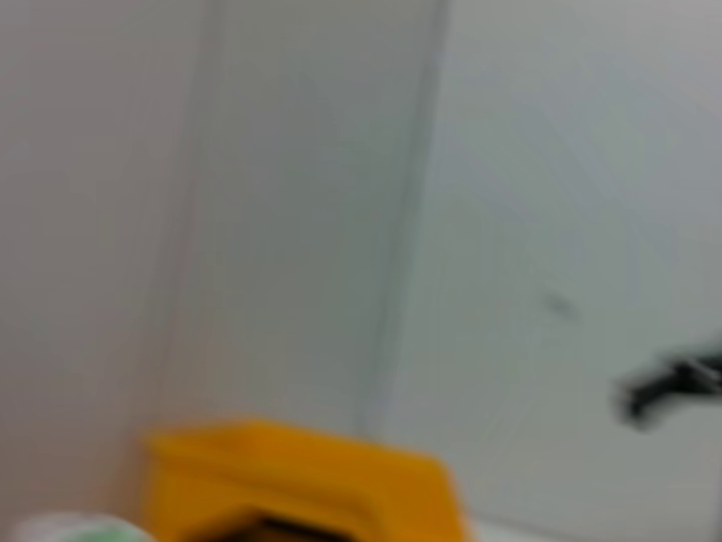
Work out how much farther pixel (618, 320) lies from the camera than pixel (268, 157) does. 17.3 centimetres
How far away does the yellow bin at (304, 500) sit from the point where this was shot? 53.7 centimetres
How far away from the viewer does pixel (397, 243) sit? 93.7 centimetres
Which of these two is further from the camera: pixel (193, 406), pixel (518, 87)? Pixel (518, 87)
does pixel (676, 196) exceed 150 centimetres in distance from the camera No
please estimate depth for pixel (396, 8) 88.0 centimetres
